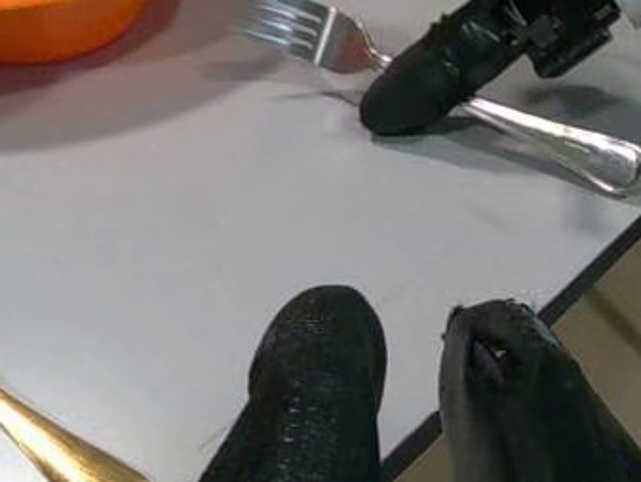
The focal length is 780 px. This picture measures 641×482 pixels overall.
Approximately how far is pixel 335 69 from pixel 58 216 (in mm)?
130

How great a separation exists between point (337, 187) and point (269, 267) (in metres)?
0.049

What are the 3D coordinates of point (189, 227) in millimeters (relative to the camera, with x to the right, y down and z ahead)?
(-49, -5, 291)

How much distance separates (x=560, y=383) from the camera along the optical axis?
0.071 m

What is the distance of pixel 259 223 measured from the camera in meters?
0.292

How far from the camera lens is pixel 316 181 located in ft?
1.011

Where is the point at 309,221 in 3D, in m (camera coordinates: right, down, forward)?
(-0.004, -0.007, 0.291)

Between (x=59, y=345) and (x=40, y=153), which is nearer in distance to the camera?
(x=59, y=345)

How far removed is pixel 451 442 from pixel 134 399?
0.167 metres

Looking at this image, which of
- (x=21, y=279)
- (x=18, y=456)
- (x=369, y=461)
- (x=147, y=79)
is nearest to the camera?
(x=369, y=461)

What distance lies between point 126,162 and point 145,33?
0.106 meters

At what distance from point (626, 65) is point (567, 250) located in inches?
5.24

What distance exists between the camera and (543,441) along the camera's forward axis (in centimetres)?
6.5

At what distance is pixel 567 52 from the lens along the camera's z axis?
0.929ft

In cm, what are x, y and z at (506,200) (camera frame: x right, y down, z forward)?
(7.2, -1.5, 29.6)

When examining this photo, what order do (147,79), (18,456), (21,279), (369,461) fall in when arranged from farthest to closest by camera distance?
(147,79) > (21,279) > (18,456) > (369,461)

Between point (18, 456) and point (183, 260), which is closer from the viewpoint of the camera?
point (18, 456)

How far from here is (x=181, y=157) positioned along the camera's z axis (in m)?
0.322

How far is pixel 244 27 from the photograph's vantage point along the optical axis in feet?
1.120

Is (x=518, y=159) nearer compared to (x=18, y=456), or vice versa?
(x=18, y=456)

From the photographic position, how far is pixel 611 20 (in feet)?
0.894

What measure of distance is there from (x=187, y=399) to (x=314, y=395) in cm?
17.3

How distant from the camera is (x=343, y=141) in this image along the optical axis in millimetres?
326
